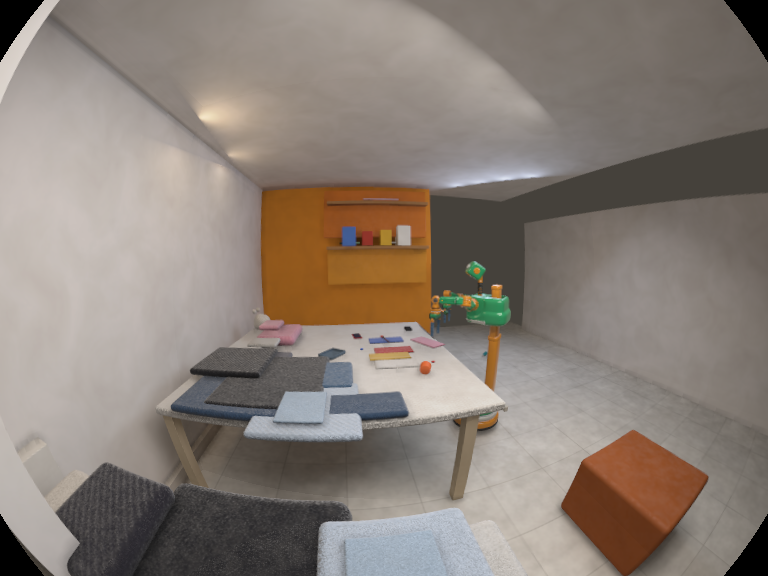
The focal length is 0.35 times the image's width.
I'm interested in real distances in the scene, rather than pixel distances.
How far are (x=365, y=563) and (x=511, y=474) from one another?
1.516 meters

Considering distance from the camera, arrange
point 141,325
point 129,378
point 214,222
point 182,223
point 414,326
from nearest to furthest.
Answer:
1. point 129,378
2. point 141,325
3. point 182,223
4. point 214,222
5. point 414,326

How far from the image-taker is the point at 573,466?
50.49 inches

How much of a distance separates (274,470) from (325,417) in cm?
98.9

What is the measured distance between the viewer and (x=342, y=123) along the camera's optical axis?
1812mm

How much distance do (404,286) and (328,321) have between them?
4.001 ft

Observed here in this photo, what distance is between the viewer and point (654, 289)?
206.4 centimetres

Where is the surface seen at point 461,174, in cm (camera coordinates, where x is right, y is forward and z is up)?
(98.1, 309.5, 143.6)

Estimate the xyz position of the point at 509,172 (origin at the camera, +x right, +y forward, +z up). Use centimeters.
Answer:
(153.8, 283.6, 141.6)

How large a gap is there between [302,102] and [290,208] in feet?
7.486

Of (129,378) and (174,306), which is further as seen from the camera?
(174,306)

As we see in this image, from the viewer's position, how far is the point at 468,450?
1201 millimetres

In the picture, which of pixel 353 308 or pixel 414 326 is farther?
pixel 353 308

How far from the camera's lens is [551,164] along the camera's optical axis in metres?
2.356

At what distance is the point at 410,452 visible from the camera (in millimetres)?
1766

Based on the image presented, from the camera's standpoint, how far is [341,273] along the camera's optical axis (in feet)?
12.095

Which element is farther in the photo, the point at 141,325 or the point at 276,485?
the point at 276,485

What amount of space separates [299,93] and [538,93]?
152.5 centimetres

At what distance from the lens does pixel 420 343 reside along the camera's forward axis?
221.5 cm

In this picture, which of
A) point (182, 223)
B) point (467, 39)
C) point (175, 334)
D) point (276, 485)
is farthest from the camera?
point (182, 223)

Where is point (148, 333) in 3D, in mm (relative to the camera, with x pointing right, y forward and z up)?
(-1454, 1191, -281)

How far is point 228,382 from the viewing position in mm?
1272

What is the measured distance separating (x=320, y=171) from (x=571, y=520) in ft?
12.841
